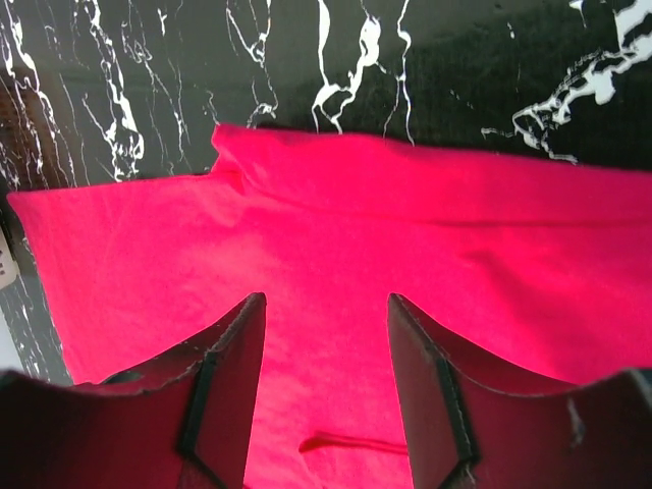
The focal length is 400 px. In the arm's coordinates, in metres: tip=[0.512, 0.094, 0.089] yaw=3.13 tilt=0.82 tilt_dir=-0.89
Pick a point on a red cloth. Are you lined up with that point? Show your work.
Red cloth: pixel (522, 252)
Where the gripper would land if lowered straight down: (404, 255)
Gap right in the image: about 0.056 m
Gap up in the image: about 0.011 m
Image right, in the arm's axes = (cos(yaw), sin(yaw)) = (cos(3.13), sin(3.13)) = (-1.000, 0.012)
Image up, in the arm's axes = (-sin(yaw), cos(yaw)) = (-0.012, -1.000)
Move = gap right * image right + gap up * image up = 0.056 * (-1.000, 0.012) + 0.011 * (-0.012, -1.000) = (-0.056, -0.010) m
Goal = tip + move = (0.512, 0.094) + (-0.056, -0.010) = (0.456, 0.084) m
Distance to move = sqrt((-0.056)^2 + (-0.010)^2) = 0.057 m
Lined up (within 0.02 m)? 0.057 >= 0.02, so no
